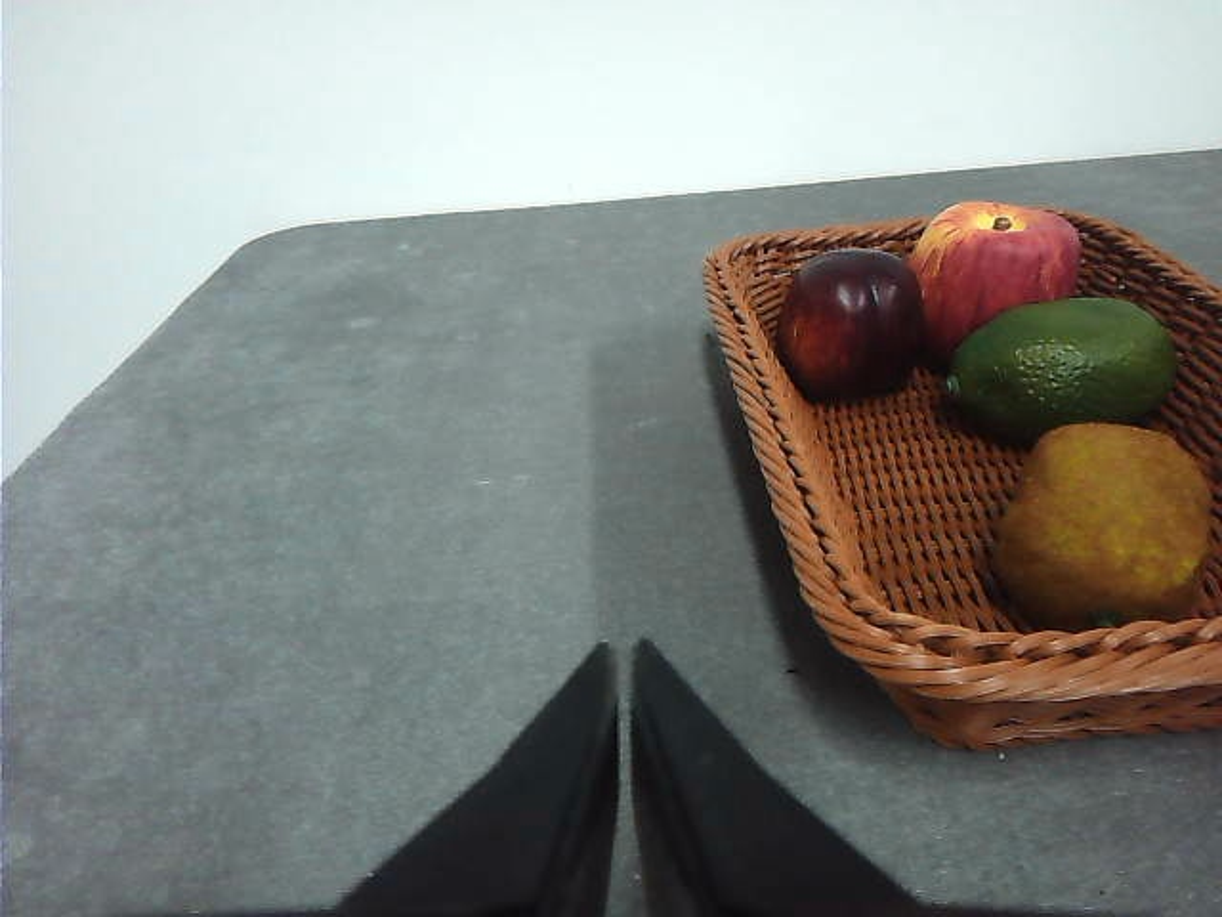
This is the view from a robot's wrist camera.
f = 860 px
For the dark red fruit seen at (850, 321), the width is 0.062 m.
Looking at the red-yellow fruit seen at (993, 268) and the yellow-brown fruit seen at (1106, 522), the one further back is the red-yellow fruit.
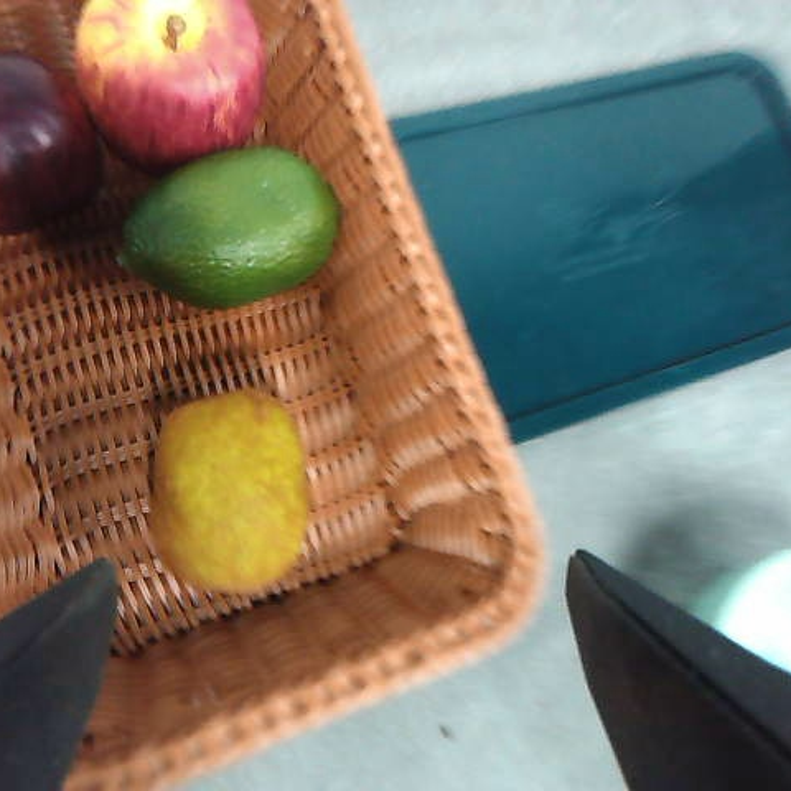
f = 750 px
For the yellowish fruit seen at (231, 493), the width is 0.053 m.
